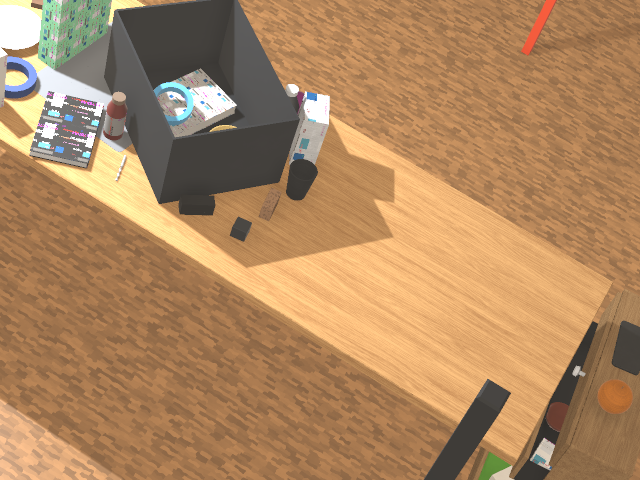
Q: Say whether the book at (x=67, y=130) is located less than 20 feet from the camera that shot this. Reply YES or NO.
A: YES
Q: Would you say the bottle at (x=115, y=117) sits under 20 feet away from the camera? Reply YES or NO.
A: YES
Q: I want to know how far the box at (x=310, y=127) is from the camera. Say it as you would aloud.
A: Ten feet
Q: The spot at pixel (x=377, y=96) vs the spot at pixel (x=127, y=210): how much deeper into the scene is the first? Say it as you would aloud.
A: Five feet
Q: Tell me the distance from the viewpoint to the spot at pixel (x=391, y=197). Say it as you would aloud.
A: Ten feet
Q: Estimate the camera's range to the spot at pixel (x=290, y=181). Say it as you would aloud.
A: Ten feet
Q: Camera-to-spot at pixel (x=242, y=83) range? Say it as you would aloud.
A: Ten feet
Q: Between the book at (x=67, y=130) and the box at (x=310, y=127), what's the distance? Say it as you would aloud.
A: Two feet
